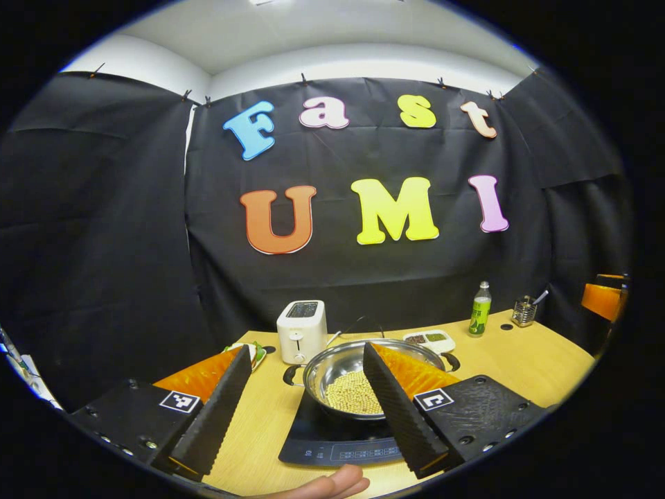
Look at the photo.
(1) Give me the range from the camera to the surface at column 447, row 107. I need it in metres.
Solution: 0.786
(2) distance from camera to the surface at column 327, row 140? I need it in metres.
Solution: 0.844
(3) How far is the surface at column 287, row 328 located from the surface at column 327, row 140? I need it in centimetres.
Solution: 83.3
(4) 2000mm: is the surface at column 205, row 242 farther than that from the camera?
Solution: No
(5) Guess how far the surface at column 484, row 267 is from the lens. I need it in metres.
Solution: 0.822
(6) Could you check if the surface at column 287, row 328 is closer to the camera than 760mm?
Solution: Yes
